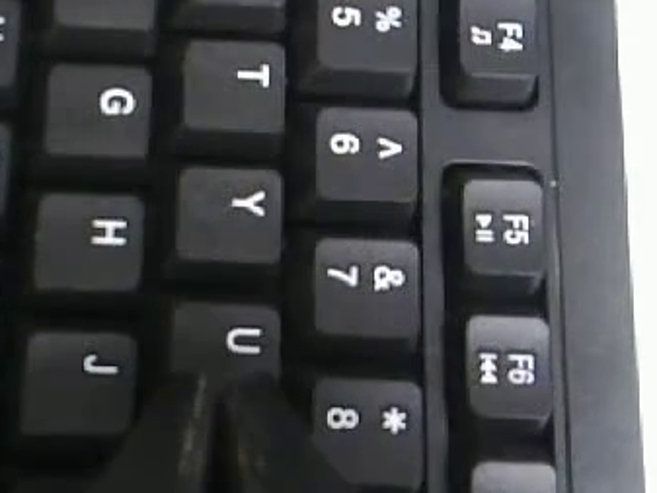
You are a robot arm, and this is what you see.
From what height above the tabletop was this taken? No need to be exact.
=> ~152 millimetres
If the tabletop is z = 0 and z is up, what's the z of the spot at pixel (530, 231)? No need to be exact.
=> ~25 millimetres
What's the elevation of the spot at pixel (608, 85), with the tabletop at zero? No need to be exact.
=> ~21 millimetres
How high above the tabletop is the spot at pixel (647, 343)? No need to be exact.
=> ~0 millimetres
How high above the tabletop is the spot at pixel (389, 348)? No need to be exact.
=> ~25 millimetres
